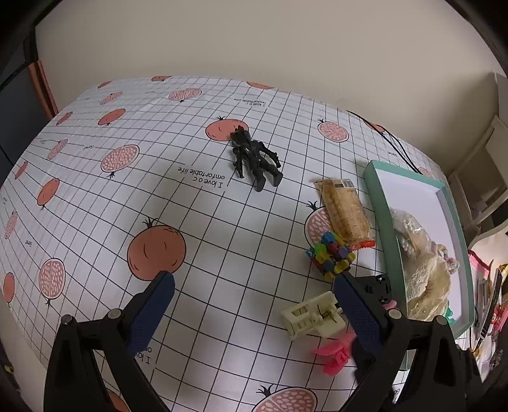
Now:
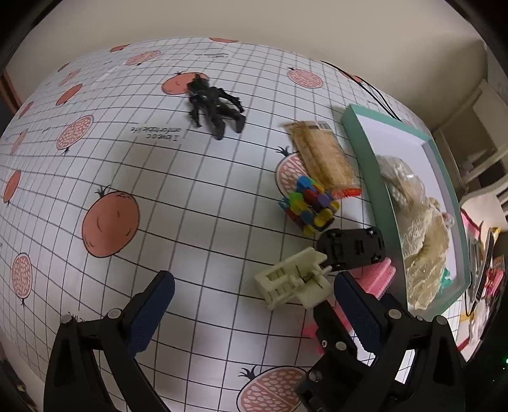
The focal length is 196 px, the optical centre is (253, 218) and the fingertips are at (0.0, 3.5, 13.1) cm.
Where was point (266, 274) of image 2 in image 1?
[292, 310]
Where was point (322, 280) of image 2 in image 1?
[336, 316]
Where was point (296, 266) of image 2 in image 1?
[317, 305]
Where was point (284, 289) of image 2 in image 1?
[305, 323]
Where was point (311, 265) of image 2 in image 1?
[329, 305]
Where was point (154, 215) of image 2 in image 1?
[199, 252]
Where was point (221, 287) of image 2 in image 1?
[252, 317]
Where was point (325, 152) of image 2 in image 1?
[347, 209]
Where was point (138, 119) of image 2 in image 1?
[184, 160]
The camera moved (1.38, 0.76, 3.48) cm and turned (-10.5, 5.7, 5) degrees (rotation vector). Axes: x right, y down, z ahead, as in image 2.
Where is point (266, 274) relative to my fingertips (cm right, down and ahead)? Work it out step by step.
Match in image 1: (292, 310)
Lens distortion: too large to triangulate
Depth ≈ 12.1 cm
Right of the camera ≈ 0.9 cm
Down from the camera ≈ 3.6 cm
Offset = (right, down, depth) − fingertips = (0.9, 3.6, 12.1) − (0.0, 3.5, 13.1) = (0.9, 0.1, -1.0) cm
Is that point where the fingertips would close? yes
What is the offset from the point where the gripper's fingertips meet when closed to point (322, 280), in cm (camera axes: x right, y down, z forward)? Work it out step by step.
Match in image 1: (336, 316)
Lens distortion: too large to triangulate
Depth ≈ 11.3 cm
Right of the camera ≈ 4.3 cm
Down from the camera ≈ 3.9 cm
Offset = (right, down, depth) − fingertips = (4.3, 3.9, 11.3) − (0.0, 3.5, 13.1) = (4.3, 0.4, -1.8) cm
Is that point where the fingertips would close? maybe
